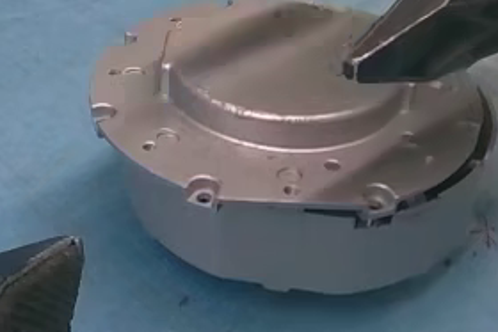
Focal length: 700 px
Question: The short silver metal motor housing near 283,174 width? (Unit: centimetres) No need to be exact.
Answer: 9

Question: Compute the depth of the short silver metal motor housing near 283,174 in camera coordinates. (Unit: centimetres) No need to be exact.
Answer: 14

